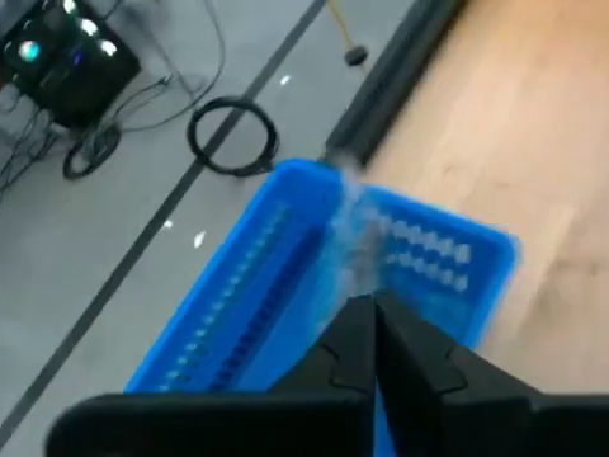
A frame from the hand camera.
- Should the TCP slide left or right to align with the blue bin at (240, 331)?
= left
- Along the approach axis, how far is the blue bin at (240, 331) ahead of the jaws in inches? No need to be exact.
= 3
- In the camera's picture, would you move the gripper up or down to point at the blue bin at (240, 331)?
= down
